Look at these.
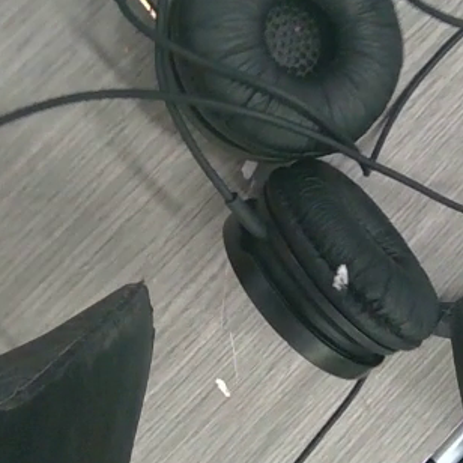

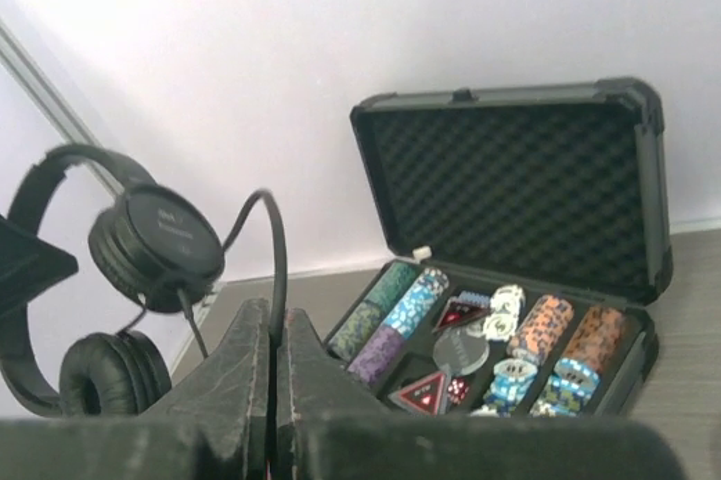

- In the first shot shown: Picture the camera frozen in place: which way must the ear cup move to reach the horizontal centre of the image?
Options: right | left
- left
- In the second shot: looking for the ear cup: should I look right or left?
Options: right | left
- left
